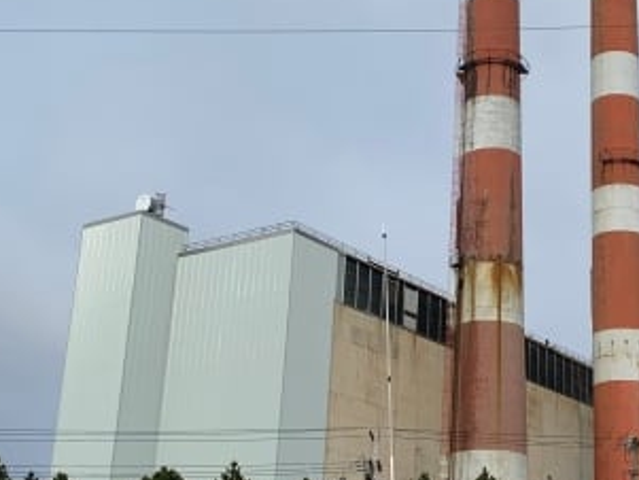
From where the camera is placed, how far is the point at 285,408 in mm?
57318

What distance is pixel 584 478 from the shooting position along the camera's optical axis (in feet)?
241

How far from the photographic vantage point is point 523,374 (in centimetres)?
5977

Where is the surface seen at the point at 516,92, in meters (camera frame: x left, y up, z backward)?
(-10.08, 7.56, -62.94)

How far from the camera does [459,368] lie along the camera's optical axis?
60.0 m

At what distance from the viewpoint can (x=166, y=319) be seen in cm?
6324

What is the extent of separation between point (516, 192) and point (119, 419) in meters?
22.1

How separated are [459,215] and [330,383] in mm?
10741

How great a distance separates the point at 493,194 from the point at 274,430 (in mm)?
15480

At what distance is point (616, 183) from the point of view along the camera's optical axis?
63475 millimetres

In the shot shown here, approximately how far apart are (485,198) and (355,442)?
525 inches

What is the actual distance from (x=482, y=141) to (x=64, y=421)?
24.7 metres

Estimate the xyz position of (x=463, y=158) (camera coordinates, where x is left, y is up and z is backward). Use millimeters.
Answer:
(-7277, 4130, -62435)

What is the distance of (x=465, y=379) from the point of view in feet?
194

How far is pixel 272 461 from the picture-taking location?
56.6 metres

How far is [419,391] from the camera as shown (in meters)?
63.2

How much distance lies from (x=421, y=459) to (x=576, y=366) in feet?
61.8

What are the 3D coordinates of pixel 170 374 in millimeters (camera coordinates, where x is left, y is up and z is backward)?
(7129, -6569, -62307)
